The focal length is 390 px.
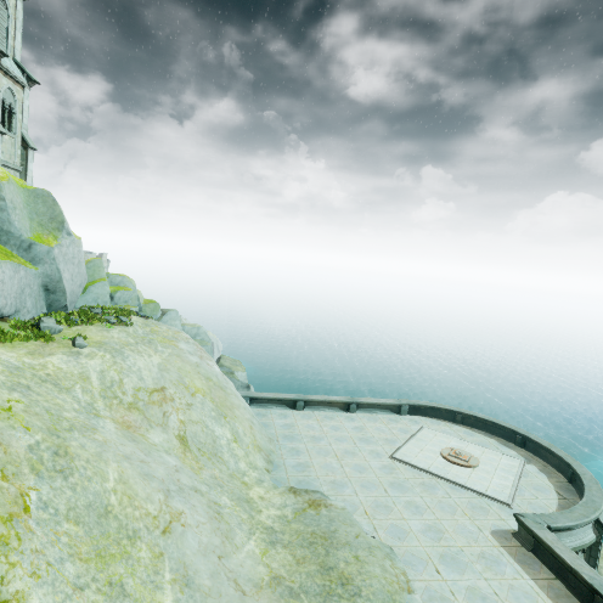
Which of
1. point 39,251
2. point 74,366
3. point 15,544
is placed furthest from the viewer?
point 39,251

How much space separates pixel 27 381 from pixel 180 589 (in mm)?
7968

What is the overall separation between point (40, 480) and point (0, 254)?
12.3 meters

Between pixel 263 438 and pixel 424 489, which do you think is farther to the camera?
pixel 263 438

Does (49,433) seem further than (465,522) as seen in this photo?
No

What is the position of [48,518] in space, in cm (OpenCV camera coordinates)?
(-588, 499, 882)

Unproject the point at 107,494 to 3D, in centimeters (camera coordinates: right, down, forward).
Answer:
(-538, 528, 1061)

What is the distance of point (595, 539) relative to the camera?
687 inches

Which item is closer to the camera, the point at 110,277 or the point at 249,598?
the point at 249,598

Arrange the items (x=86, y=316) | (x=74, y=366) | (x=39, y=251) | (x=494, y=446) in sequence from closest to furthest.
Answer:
(x=74, y=366) < (x=39, y=251) < (x=86, y=316) < (x=494, y=446)

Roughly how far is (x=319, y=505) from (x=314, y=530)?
5.46ft

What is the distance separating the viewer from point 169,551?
10947mm

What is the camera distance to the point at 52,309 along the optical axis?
66.0 feet

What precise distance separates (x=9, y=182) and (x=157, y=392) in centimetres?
1317

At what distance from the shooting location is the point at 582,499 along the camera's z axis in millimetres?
18511

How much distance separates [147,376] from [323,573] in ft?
33.3

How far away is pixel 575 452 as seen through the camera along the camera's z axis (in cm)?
6211

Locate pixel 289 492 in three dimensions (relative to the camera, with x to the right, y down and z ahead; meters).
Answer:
(-0.59, 8.19, 17.13)

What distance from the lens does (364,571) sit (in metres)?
13.0

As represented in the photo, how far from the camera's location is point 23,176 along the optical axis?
26.8 meters

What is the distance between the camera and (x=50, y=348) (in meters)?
15.9

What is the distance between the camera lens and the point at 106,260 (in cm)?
7248

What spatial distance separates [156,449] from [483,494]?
1512 cm
